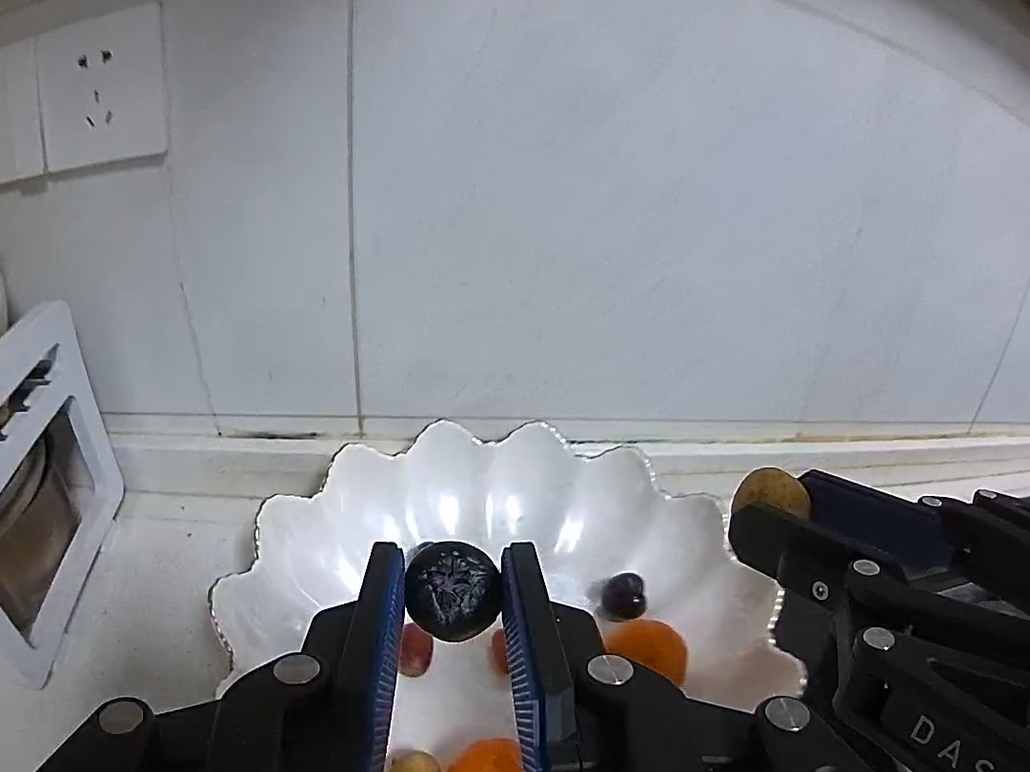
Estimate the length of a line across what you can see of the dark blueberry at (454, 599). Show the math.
True span ≈ 2.2 cm
Endpoints: (454, 541), (454, 643)
Span in the image = 643 − 541 = 102 px
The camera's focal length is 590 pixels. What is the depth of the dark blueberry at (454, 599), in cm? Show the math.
Distance = focal length × true span / span in the image = 590 × 2.2 / 102 = 12.7 cm
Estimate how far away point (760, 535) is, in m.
0.143
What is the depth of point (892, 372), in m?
0.387
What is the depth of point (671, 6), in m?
0.247
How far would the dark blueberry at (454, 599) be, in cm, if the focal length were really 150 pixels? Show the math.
Distance = focal length × true span / span in the image = 150 × 2.2 / 102 = 3.2 cm
